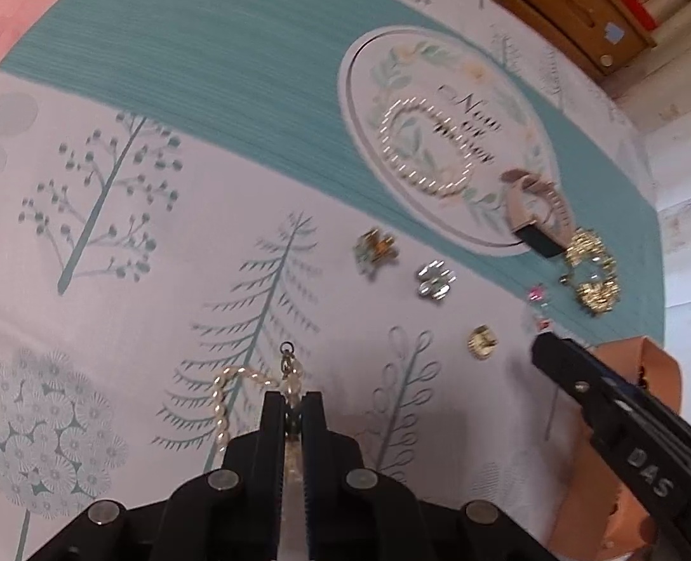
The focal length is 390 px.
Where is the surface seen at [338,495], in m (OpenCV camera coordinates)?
(0.000, 0.047, 0.076)

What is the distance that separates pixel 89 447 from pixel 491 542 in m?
0.17

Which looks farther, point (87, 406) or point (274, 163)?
point (274, 163)

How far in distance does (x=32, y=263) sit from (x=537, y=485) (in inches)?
13.62

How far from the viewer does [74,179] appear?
0.16 metres

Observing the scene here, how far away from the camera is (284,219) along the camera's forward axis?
201 mm

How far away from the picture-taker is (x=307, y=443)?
0.09m

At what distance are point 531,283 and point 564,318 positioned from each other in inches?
1.76

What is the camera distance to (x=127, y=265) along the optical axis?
167 mm

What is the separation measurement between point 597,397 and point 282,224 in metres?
0.17

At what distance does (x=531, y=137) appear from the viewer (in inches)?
11.91

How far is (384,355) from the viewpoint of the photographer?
20.5cm

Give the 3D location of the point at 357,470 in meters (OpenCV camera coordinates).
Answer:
(0.004, 0.043, 0.082)

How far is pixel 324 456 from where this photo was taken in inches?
3.46

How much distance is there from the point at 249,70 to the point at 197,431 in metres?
0.21

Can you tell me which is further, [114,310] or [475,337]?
[475,337]

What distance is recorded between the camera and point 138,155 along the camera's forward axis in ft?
0.59

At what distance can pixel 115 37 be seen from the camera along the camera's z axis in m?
0.19

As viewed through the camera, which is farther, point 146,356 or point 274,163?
point 274,163

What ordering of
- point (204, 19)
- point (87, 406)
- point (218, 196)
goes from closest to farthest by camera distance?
1. point (87, 406)
2. point (218, 196)
3. point (204, 19)

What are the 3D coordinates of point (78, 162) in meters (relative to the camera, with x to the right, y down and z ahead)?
(-0.141, -0.066, 0.167)

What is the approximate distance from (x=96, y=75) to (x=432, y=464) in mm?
309

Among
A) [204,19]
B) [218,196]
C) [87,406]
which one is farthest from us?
[204,19]
